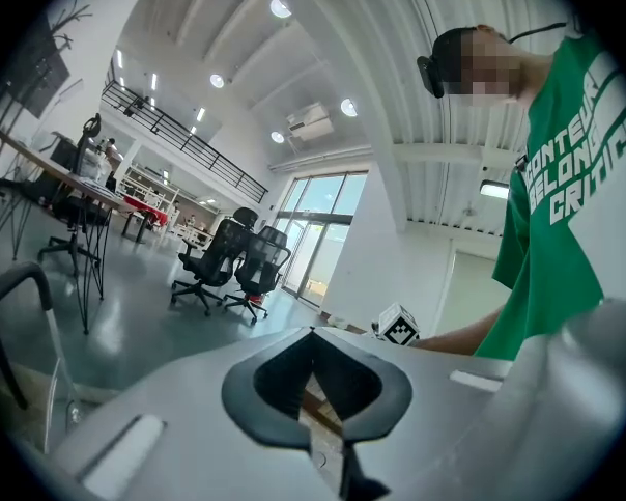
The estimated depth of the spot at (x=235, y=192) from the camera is 5.72 meters.
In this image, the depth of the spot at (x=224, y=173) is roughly 5.24 meters.
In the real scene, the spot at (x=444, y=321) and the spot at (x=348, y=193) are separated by 4.18 meters, point to point.
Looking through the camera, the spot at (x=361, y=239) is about 3.66 meters away.
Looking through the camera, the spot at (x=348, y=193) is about 4.73 meters away.
